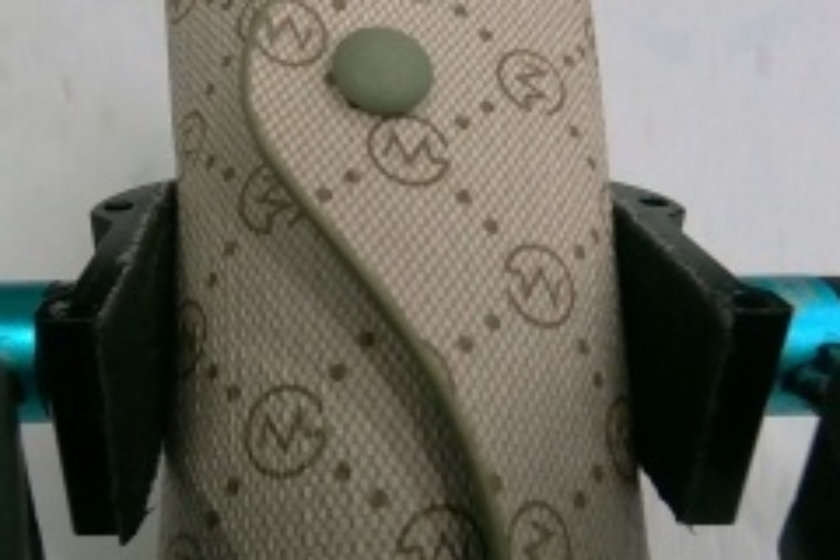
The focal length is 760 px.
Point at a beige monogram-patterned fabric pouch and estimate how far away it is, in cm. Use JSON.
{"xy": [404, 558], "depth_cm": 7.4}
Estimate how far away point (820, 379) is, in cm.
8.0
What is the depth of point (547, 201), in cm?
8.8
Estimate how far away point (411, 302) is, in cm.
8.0
